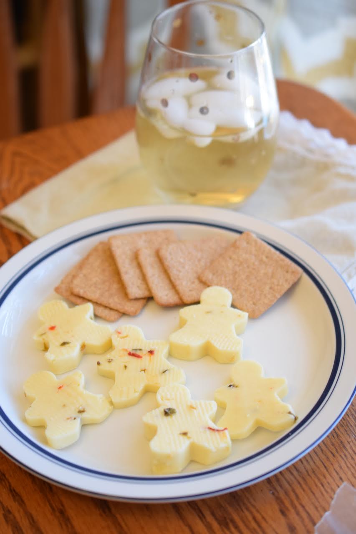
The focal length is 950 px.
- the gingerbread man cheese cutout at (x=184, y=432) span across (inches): 1.9
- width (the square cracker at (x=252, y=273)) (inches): 1.9
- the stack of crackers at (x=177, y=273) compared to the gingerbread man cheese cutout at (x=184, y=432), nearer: gingerbread man cheese cutout
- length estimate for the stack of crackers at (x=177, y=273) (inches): 6.4
